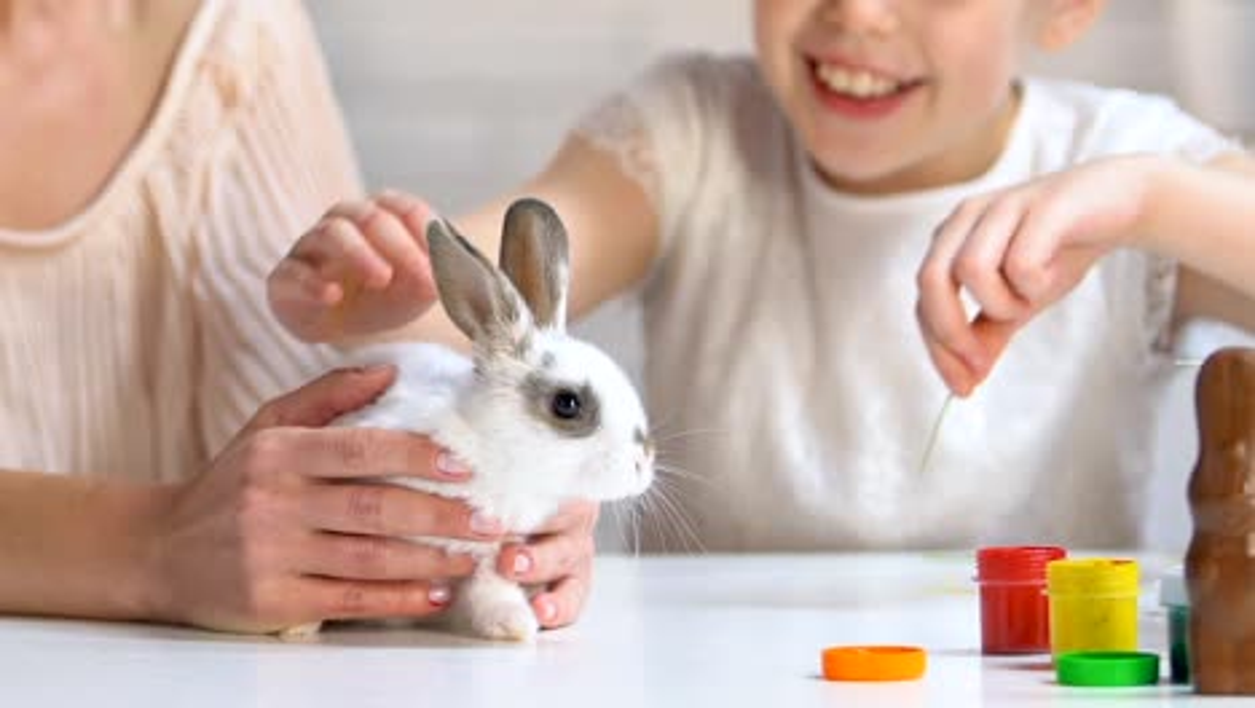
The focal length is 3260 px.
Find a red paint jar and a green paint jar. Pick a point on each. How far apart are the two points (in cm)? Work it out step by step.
Red paint jar: pixel (1014, 599), depth ≈ 122.7 cm
Green paint jar: pixel (1178, 623), depth ≈ 111.7 cm
Offset across the image ≈ 4.3 cm
Depth offset = 122.7 − 111.7 = 11.0 cm
Total distance = √(offset across the image² + depth offset²) = √(4.3² + 11.0²) = 11.8 cm
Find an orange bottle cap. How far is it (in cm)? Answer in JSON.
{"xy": [872, 663], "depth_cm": 116.2}
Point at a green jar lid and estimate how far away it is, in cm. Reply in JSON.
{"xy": [1108, 669], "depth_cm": 112.8}
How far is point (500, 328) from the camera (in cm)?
126.1
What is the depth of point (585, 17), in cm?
232.4
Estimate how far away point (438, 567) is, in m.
1.282
